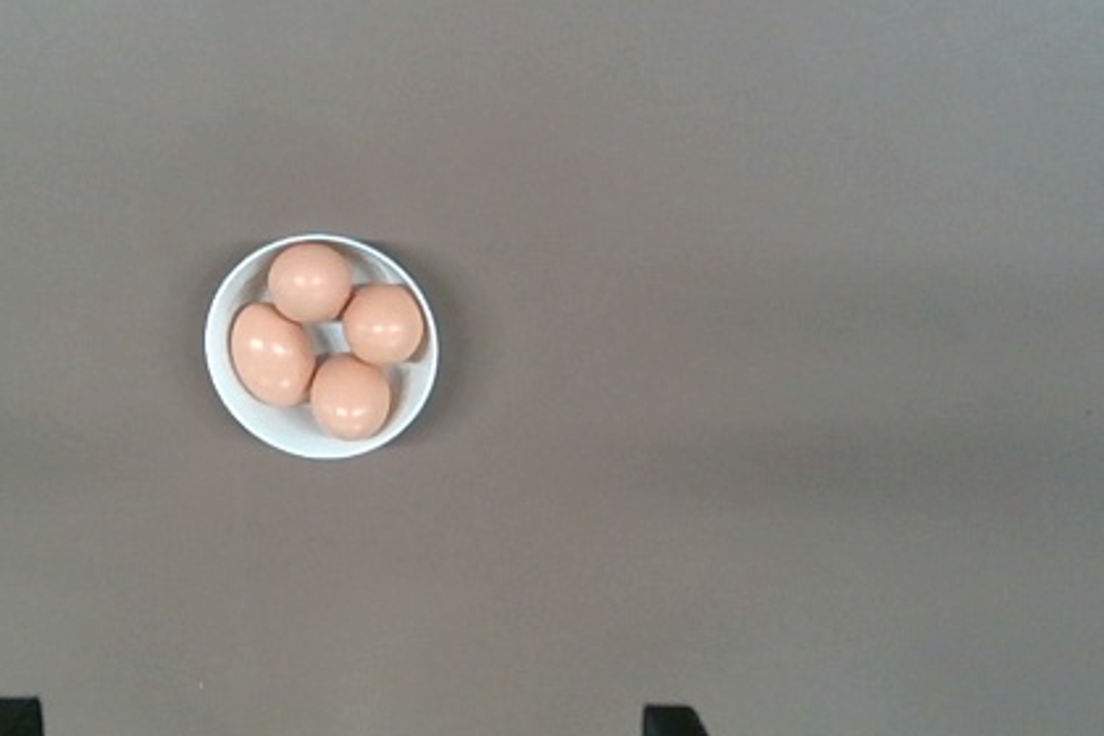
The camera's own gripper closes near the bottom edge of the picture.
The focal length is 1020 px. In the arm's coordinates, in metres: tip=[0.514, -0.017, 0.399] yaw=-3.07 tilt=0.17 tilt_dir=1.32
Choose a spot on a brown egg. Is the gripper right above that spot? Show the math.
Brown egg: pixel (350, 390)
Where the gripper would land: (432, 260)
Offset right in the image: about -0.040 m
Offset up in the image: about -0.059 m
Image right, in the arm's axes = (cos(yaw), sin(yaw)) = (cos(-3.07), sin(-3.07)) = (-0.997, -0.072)
Image up, in the arm's axes = (-sin(yaw), cos(yaw)) = (0.072, -0.997)
Move = offset right * image right + offset up * image up = -0.040 * (-0.997, -0.072) + (-0.059) * (0.072, -0.997) = (0.036, 0.062) m
New position = tip + move = (0.514, -0.017) + (0.036, 0.062) = (0.550, 0.045) m
Length of the move = sqrt(0.036^2 + 0.062^2) = 0.072 m
Lined up (within 0.02 m)? 0.072 >= 0.02, so no
